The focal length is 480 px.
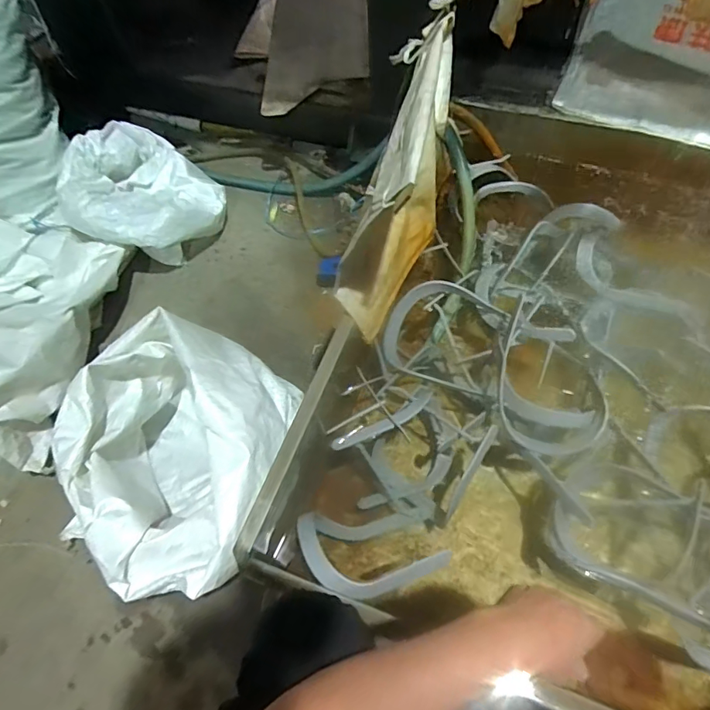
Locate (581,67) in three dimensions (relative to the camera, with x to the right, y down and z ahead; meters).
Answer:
(0.402, -0.509, 0.849)

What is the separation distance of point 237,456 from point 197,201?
61.9 cm

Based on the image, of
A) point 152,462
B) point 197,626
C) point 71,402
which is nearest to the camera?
point 71,402

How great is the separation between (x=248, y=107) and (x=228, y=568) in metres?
1.078

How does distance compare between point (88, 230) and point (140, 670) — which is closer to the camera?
point (140, 670)

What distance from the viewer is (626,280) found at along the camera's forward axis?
82.6cm

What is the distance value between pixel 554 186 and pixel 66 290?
1018mm

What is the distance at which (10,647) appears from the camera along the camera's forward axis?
0.752 m

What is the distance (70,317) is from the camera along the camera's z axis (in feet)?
2.764

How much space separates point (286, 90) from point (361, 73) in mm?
180

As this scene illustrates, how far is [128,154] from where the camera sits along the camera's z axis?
105.6 cm

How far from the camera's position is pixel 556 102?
2.847 ft

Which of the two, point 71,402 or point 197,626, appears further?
point 197,626

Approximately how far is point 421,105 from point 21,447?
83.6 cm

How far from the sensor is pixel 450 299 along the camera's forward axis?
875 millimetres

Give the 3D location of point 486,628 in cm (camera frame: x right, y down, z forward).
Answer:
(10.1, 21.0, 36.8)

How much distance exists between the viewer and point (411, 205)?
800 mm

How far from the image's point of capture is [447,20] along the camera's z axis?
63.6cm

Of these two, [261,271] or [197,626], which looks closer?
[197,626]

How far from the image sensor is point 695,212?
854 millimetres

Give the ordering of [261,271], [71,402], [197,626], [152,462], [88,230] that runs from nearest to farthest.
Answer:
[71,402] → [197,626] → [152,462] → [88,230] → [261,271]

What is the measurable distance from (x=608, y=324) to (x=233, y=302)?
74.6cm

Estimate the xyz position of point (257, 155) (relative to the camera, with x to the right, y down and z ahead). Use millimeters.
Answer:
(-241, -493, 1188)
